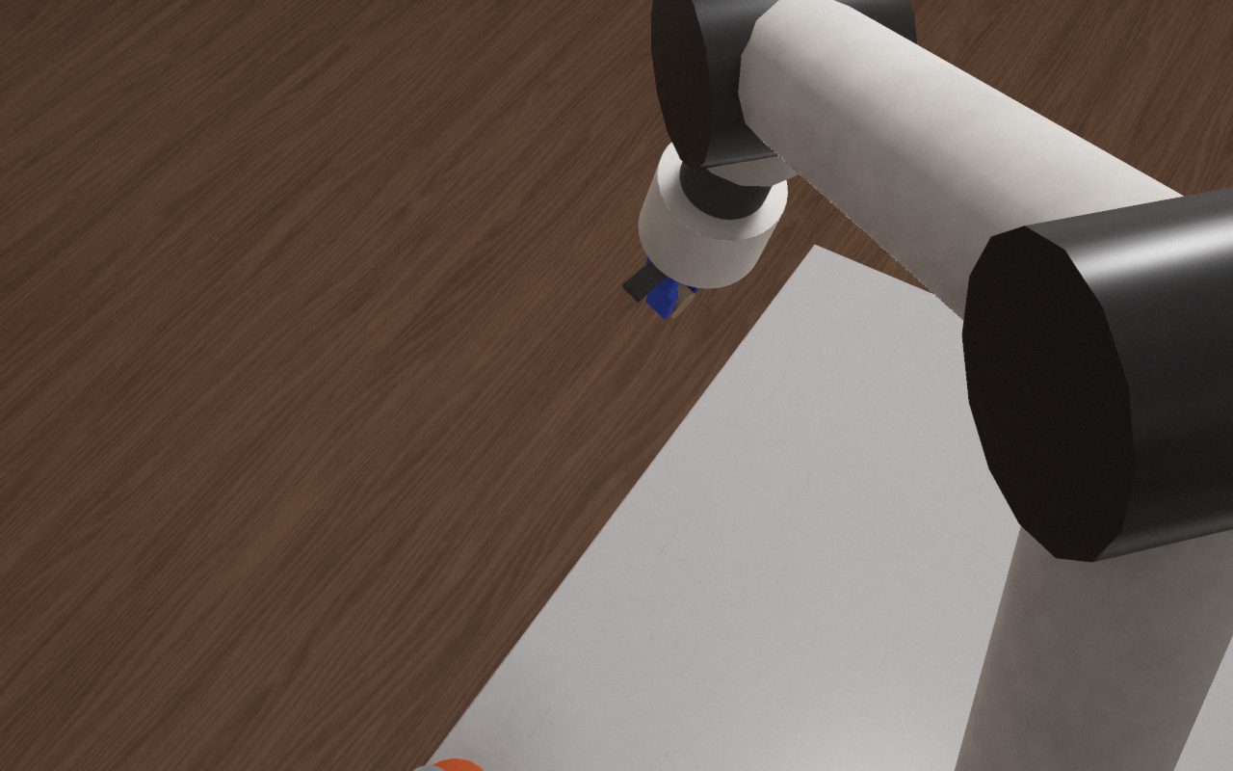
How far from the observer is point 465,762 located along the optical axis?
1.254m

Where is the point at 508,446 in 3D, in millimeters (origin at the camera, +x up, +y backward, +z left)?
(-91, -2411, 161)

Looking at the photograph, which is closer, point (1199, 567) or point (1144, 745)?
point (1199, 567)

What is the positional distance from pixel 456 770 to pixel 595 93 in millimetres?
1912

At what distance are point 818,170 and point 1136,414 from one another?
305mm

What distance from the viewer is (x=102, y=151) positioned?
9.219 ft

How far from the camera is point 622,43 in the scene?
306.3cm

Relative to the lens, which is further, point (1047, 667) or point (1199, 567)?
point (1047, 667)

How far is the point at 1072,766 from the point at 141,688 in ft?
5.659

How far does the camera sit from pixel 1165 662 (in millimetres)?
563

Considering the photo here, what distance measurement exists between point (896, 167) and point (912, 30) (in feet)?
0.750

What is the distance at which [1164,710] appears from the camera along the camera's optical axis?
584mm

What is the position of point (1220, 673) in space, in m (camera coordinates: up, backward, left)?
(-0.247, -1.393, -0.519)

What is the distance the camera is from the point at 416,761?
81.39 inches

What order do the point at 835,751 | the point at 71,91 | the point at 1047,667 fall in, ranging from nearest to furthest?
the point at 1047,667 < the point at 835,751 < the point at 71,91

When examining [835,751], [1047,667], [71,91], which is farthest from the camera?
[71,91]

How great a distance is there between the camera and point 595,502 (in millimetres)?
2349

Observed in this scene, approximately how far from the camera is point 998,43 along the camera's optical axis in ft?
10.189

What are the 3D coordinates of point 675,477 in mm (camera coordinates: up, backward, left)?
(-86, -1511, -55)

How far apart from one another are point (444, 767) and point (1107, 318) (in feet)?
2.916

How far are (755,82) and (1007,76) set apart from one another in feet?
7.750

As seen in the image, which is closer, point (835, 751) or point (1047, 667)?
point (1047, 667)

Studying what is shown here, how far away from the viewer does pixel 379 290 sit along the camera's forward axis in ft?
8.576
